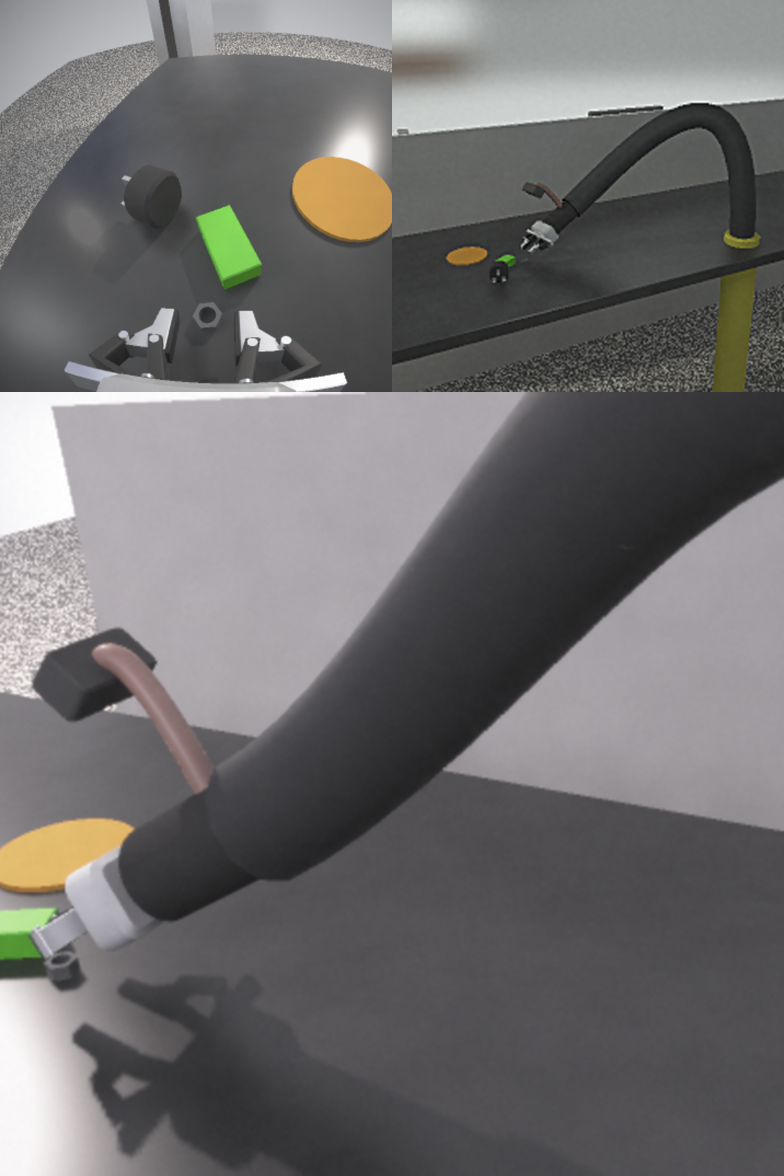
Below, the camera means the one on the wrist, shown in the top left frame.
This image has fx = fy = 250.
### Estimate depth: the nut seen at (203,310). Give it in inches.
It's about 5.7in away.

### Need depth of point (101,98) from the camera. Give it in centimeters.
225.1cm from the camera.

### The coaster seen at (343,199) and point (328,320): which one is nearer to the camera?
Going with point (328,320).

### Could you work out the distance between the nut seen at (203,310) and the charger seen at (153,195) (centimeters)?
Best guess: 8.5cm.

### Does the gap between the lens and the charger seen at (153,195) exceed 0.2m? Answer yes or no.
No

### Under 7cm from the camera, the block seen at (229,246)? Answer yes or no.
No

